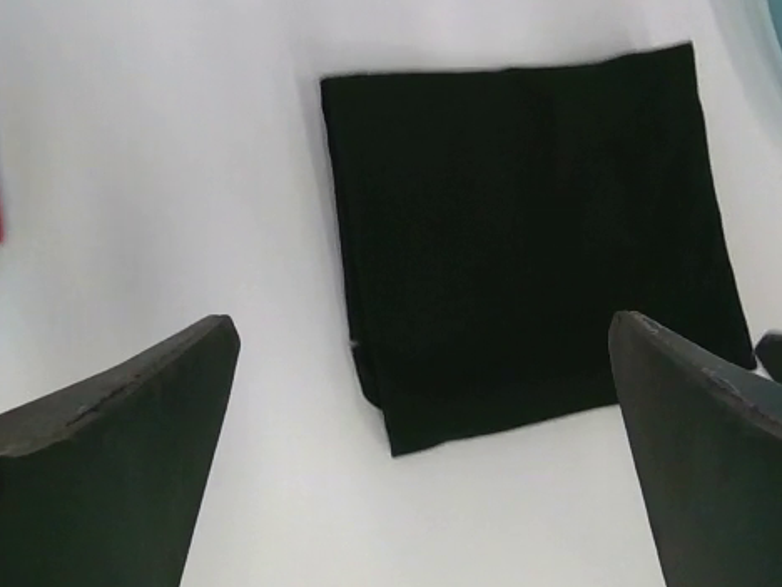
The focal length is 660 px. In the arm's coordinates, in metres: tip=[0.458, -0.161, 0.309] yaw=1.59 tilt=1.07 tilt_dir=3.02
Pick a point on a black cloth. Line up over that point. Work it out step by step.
Black cloth: pixel (518, 204)
Spot straight below the gripper: (319, 349)
Offset right in the image ~ 0.136 m
Offset up in the image ~ 0.099 m
Image right, in the arm's axes = (cos(yaw), sin(yaw)) = (cos(1.59), sin(1.59)) = (-0.019, 1.000)
Image up, in the arm's axes = (-sin(yaw), cos(yaw)) = (-1.000, -0.019)
Move = offset right * image right + offset up * image up = 0.136 * (-0.019, 1.000) + 0.099 * (-1.000, -0.019) = (-0.102, 0.134) m
New position = tip + move = (0.458, -0.161) + (-0.102, 0.134) = (0.356, -0.027) m
Distance to move = sqrt((-0.102)**2 + 0.134**2) = 0.168 m
Already lined up (within 0.02 m)? 0.168 >= 0.02, so no
